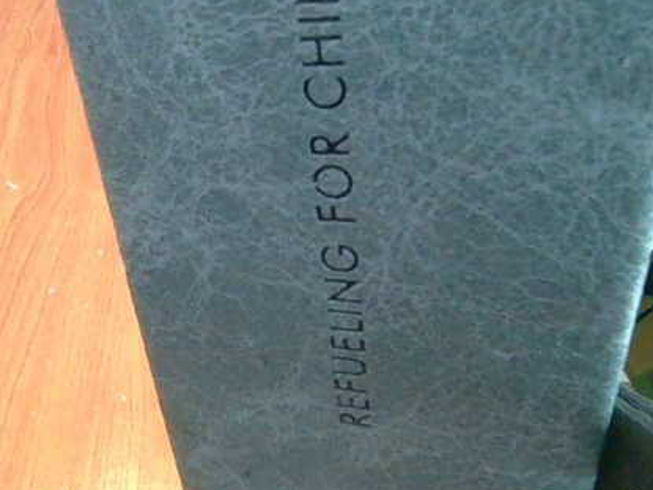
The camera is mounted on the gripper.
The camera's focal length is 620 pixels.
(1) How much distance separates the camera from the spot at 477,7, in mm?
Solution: Roughly 58mm
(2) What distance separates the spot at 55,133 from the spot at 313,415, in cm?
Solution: Roughly 38.9cm
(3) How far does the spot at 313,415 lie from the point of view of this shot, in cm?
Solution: Roughly 9.3cm
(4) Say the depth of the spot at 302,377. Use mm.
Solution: Roughly 90mm
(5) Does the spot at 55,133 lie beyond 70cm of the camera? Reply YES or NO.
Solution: NO
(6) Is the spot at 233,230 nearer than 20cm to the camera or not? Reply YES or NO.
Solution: YES
